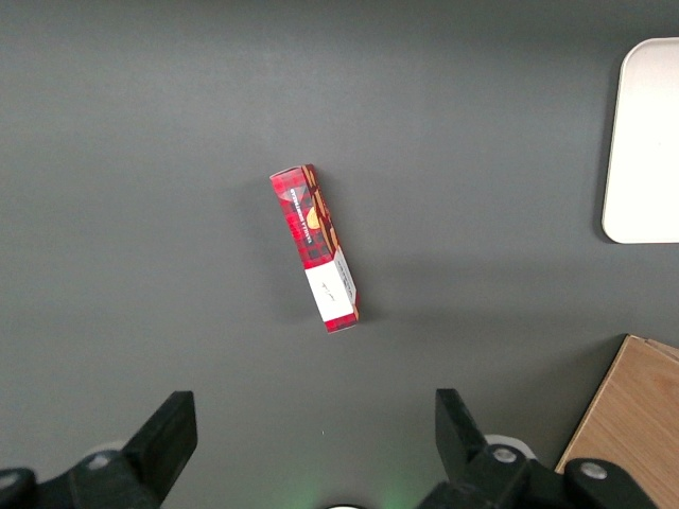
Query: Give the pixel coordinates of any box.
Result: x=316, y=249
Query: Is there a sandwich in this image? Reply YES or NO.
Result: NO
